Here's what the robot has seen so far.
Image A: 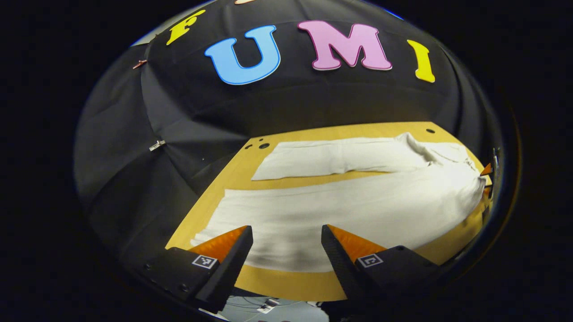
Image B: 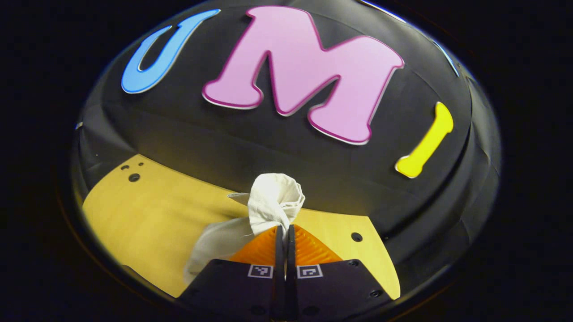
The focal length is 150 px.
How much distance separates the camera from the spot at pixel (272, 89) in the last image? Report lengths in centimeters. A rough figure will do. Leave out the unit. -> 21
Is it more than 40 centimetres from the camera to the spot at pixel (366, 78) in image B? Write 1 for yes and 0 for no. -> 0
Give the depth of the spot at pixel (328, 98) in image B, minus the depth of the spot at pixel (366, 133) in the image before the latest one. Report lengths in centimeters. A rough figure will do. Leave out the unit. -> -32
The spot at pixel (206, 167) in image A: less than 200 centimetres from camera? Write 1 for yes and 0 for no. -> 1
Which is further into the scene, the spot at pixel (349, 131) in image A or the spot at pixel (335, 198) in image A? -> spot at pixel (349, 131) in image A
